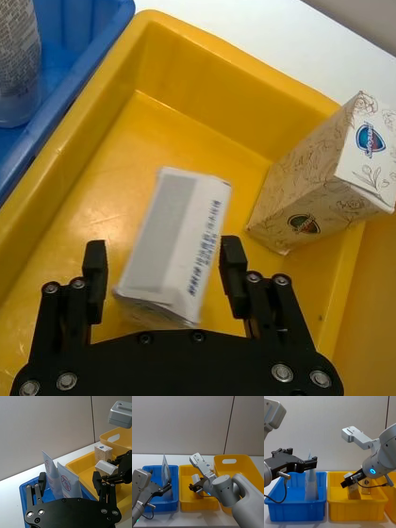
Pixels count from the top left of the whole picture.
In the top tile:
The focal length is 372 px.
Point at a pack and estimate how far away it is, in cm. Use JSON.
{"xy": [176, 237], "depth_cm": 16.2}
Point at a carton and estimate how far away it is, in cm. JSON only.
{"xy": [332, 183], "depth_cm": 18.0}
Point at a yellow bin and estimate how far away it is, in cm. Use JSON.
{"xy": [157, 131], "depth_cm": 27.6}
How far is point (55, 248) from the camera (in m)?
0.236
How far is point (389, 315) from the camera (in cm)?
16.4
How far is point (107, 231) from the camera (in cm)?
24.6
